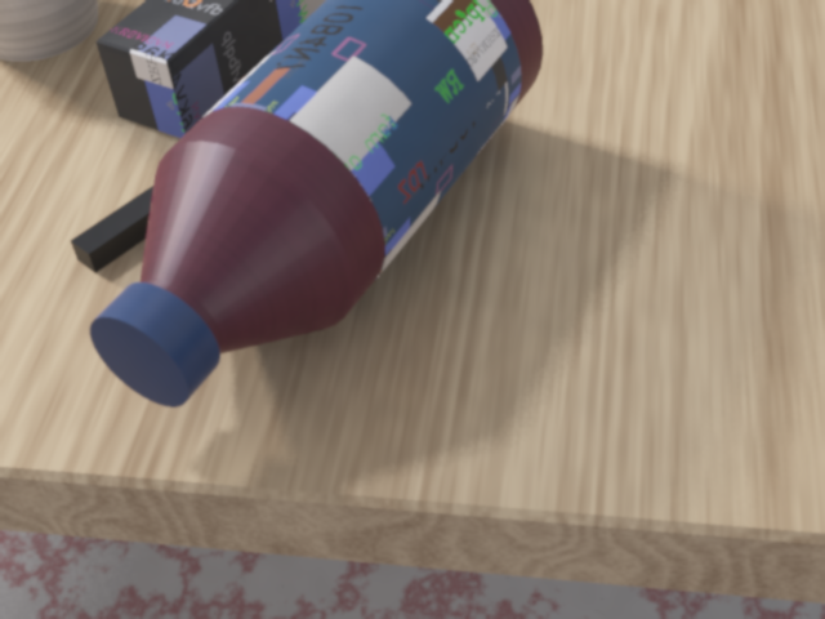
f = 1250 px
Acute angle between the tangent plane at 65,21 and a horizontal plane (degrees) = 77
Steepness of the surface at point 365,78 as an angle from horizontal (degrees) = 26
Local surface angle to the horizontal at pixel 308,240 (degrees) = 63
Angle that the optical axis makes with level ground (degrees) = 46
